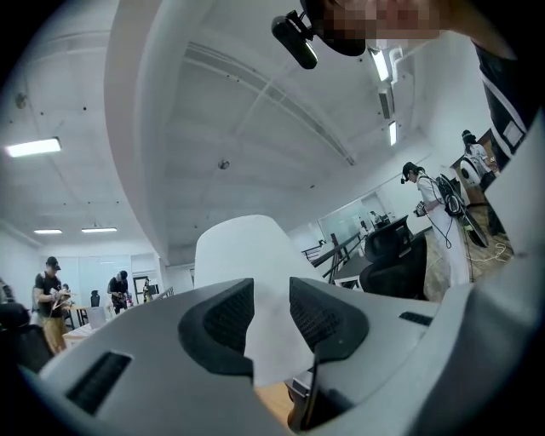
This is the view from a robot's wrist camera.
Q1. In this picture, how far from the camera is the point at column 164, row 287?
Options: 4.1 ft | 7.3 ft | 13.1 ft
A1. 13.1 ft

Q2. Compare the depth of the point at column 340, row 133 and the point at column 358, row 228. Which is farther?
Options: the point at column 340, row 133 | the point at column 358, row 228
A2. the point at column 358, row 228

Q3. Pick the nearer of the point at column 250, row 138 and the point at column 232, row 116.
Options: the point at column 250, row 138 | the point at column 232, row 116
A3. the point at column 232, row 116

Q4. Depth estimate for the point at column 266, row 123, please.
Options: 55.4 ft | 15.2 ft | 29.0 ft | 8.0 ft
A4. 8.0 ft

Q5. Does the gap between the lens and the point at column 216, row 218 exceed 29 ft?
Options: No | Yes
A5. No

